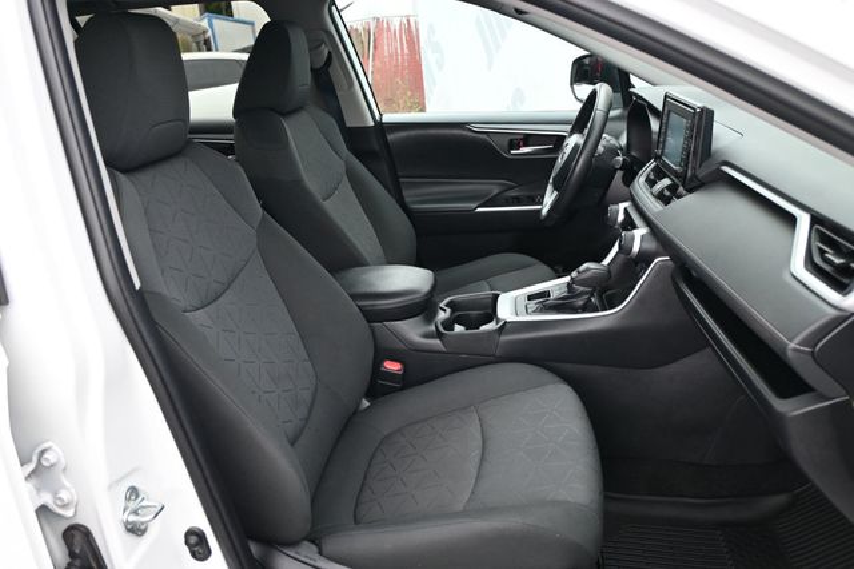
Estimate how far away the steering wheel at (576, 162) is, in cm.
171.9
